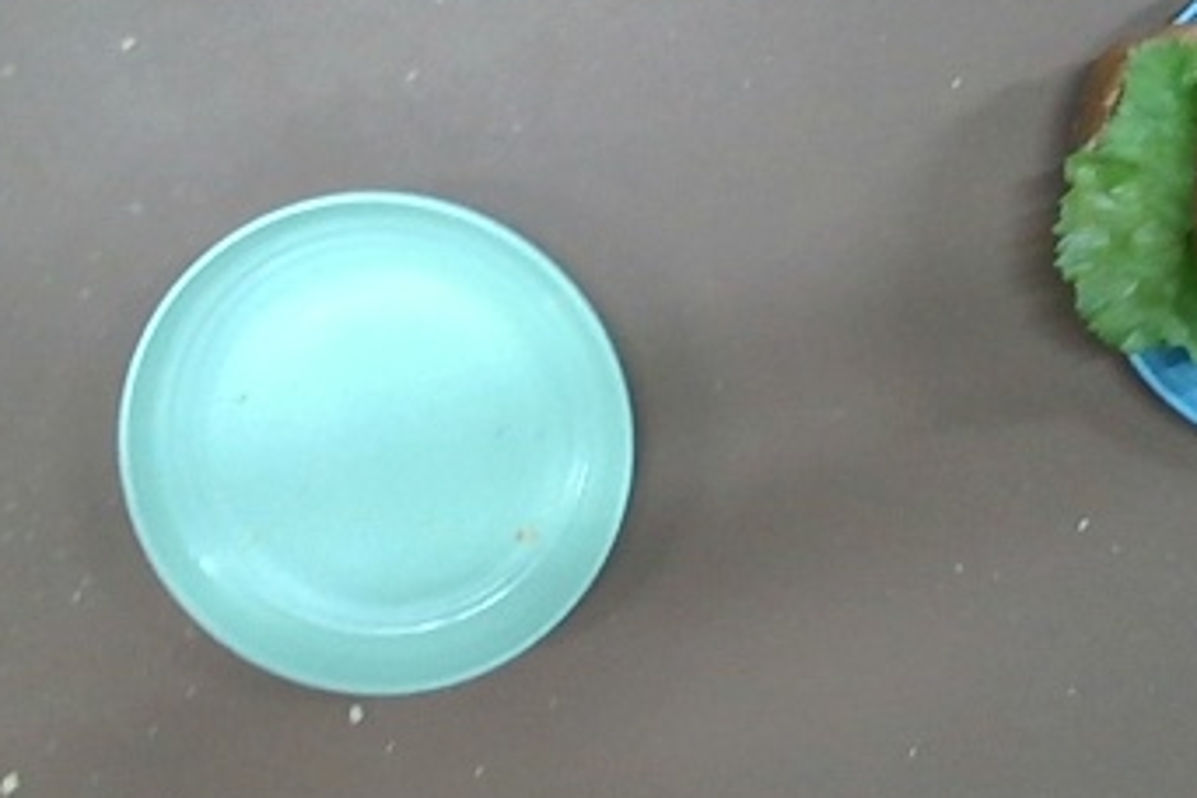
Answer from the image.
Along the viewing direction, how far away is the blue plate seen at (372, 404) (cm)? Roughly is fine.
In this image, the depth of the blue plate seen at (372, 404) is roughly 54 cm.

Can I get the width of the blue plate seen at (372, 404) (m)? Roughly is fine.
From the image, the width of the blue plate seen at (372, 404) is estimated at 0.20 m.

